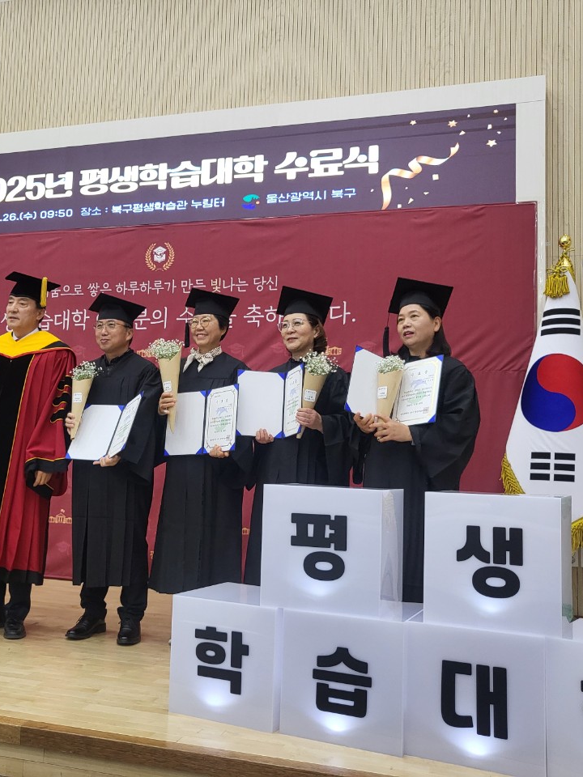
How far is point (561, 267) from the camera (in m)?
4.340
